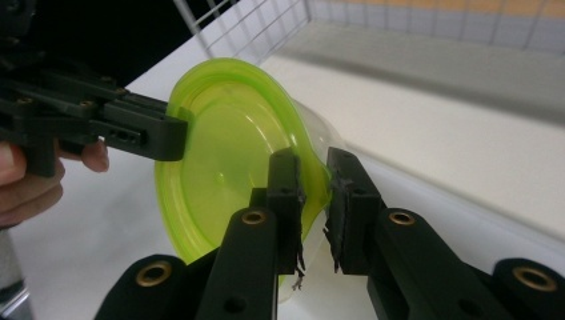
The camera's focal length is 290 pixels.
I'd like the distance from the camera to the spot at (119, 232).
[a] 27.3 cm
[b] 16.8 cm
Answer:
a
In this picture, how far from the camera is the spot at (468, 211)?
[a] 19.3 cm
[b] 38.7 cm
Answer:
a
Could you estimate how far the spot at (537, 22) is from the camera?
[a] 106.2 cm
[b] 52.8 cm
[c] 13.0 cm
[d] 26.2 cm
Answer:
d
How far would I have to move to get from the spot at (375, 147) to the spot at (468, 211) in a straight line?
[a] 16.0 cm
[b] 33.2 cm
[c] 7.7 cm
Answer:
c
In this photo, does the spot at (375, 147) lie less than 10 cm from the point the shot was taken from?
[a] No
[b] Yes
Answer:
a
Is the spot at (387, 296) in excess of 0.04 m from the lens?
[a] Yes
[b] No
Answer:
a
